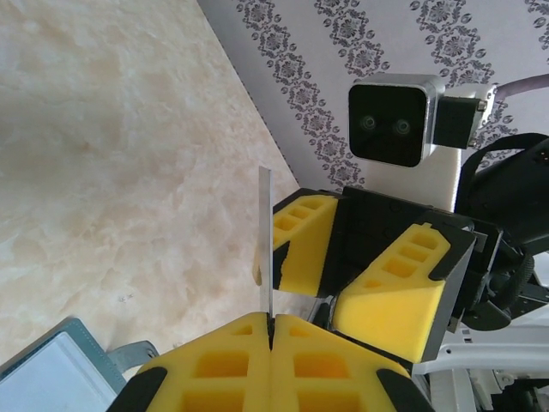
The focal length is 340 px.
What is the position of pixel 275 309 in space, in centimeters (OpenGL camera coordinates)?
(1.0, -14.1, -47.4)

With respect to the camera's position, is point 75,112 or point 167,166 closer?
point 75,112

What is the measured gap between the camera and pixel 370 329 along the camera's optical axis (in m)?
0.121

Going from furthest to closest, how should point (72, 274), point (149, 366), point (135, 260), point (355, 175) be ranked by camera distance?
point (355, 175) > point (135, 260) > point (72, 274) > point (149, 366)

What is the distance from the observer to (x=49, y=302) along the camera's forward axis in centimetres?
26.0

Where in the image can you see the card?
(264, 249)

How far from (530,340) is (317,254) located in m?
0.357

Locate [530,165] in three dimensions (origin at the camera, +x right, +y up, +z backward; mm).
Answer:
(160, 27, -204)

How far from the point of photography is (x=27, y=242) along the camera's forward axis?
26.3 cm

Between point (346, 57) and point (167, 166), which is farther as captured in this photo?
point (346, 57)

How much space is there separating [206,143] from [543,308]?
1.379 ft

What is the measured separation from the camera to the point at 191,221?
1.352ft

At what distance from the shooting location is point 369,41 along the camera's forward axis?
58.9 centimetres

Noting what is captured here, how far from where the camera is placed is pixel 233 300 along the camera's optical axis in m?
0.422

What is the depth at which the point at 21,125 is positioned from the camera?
0.952ft

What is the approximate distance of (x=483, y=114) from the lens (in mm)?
161

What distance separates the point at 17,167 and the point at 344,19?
55.4cm

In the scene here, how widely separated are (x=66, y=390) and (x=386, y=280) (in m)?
0.248
